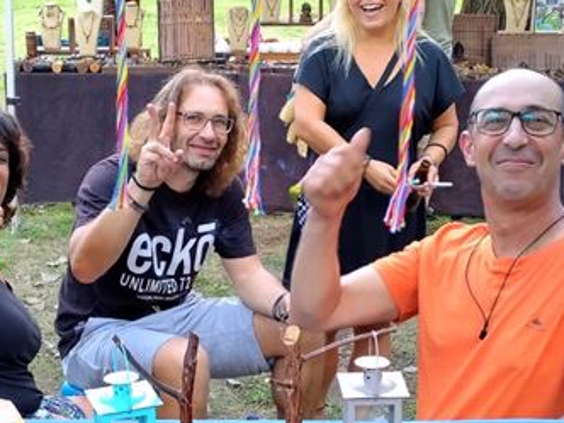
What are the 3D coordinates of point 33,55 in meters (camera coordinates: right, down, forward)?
(-1.31, -0.82, 5.91)

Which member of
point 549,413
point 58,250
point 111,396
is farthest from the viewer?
point 58,250

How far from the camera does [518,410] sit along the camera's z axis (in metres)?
2.07

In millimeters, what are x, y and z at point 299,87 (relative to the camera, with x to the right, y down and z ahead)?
(58, -401, 3607)

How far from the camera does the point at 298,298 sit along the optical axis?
2.17 meters

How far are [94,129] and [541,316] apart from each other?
416 centimetres

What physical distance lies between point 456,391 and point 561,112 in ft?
1.86

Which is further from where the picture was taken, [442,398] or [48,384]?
[48,384]

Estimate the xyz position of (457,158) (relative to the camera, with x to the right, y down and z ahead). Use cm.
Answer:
(94, -28, 589)

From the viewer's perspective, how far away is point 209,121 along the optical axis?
2.81 metres

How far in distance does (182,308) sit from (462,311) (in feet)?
3.65

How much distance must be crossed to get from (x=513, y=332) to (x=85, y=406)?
108 centimetres

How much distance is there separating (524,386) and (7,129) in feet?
4.34

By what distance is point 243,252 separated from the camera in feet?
10.2

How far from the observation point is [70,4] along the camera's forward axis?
36.7 feet

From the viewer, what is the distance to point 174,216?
295 centimetres

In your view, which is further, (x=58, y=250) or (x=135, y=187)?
(x=58, y=250)

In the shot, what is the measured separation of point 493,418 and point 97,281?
1289 mm

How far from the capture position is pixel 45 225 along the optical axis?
5.90 metres

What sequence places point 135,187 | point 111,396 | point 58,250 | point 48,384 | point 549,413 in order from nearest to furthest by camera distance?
point 111,396, point 549,413, point 135,187, point 48,384, point 58,250

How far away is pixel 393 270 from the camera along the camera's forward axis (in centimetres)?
231

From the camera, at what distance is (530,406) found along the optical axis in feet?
6.80
